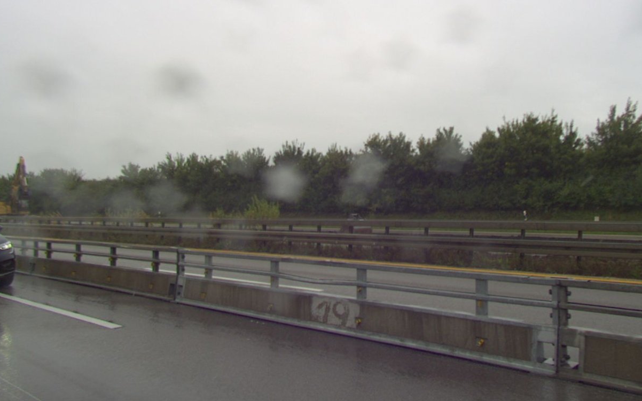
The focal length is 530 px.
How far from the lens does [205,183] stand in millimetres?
65127

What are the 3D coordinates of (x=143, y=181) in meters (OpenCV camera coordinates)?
(-24.17, -2.50, 73.46)

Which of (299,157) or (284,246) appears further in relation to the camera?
(299,157)

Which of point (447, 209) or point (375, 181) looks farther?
point (375, 181)

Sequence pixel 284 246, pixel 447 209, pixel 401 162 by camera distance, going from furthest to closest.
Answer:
1. pixel 401 162
2. pixel 447 209
3. pixel 284 246

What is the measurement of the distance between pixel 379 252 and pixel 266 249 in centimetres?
468

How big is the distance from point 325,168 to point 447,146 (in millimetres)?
13404

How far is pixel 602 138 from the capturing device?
114ft

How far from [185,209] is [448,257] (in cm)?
5500

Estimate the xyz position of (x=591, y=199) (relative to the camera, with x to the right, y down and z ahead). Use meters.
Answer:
(18.16, -0.04, 35.23)

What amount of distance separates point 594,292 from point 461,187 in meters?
33.6

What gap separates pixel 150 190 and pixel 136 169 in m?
5.86

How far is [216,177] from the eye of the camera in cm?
6519

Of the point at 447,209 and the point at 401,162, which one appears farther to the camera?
the point at 401,162

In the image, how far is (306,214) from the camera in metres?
52.5

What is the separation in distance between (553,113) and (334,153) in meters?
20.9

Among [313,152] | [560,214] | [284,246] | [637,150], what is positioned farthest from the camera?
[313,152]

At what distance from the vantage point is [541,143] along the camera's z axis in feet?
123

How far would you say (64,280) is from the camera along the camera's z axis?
1132 cm

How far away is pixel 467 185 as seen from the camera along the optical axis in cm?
4224

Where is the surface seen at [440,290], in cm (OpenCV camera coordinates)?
(216, 157, 954)

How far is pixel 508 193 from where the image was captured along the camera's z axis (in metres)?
38.7

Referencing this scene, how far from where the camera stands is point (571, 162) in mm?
35719
